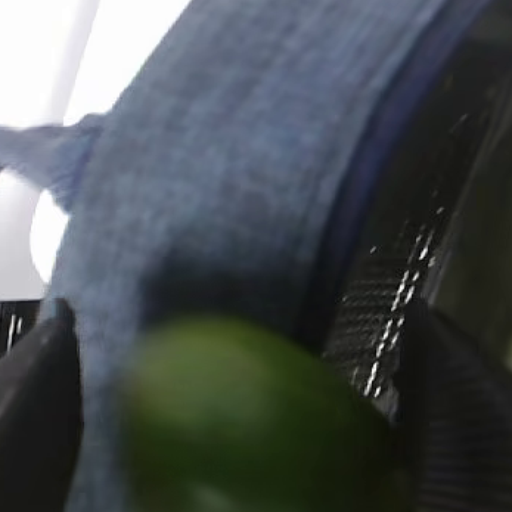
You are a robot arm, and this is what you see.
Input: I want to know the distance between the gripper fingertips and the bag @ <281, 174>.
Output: About 1.3 inches
